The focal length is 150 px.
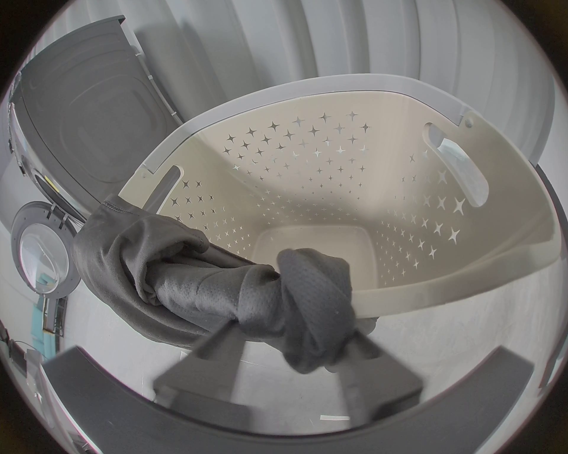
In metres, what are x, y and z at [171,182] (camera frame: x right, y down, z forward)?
(-0.184, -0.073, 0.212)

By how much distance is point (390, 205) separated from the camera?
0.830 ft

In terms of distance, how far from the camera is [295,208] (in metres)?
0.393

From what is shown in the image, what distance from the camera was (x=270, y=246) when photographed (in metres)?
0.453

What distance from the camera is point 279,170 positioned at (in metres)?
0.294

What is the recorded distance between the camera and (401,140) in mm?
167

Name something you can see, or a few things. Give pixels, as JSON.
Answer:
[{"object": "knot", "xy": [313, 296]}]

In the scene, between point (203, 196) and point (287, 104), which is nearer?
point (287, 104)

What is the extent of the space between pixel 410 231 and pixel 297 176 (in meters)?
0.224

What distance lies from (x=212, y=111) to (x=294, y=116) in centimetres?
13.5

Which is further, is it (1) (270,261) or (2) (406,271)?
(1) (270,261)

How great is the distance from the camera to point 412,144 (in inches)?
5.94

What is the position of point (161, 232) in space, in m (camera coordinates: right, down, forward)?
(-0.087, 0.004, 0.091)

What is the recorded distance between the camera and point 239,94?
0.435 metres

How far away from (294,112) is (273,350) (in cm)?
47.2

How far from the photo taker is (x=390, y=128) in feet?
0.556

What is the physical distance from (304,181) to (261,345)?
39.1 cm

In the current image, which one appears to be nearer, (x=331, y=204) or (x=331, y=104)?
(x=331, y=104)
